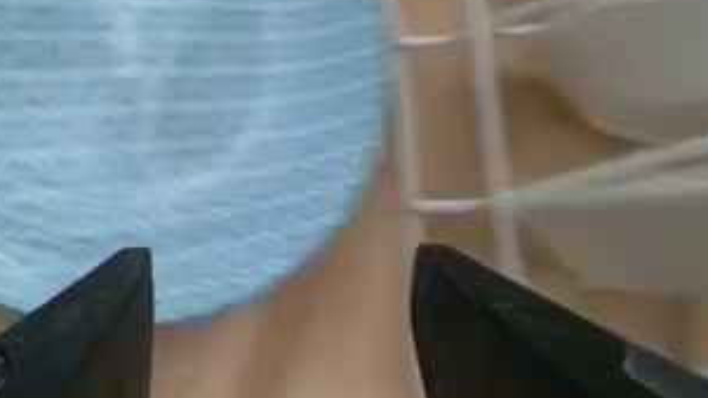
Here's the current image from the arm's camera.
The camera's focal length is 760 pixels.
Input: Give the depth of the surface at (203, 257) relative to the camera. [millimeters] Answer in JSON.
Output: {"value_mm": 225}
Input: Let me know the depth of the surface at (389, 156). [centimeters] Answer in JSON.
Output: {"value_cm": 32}
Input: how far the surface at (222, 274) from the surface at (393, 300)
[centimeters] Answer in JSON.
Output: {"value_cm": 9}
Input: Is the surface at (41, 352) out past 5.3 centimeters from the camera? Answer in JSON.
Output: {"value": true}
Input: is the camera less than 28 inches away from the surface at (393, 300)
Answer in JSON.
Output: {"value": true}
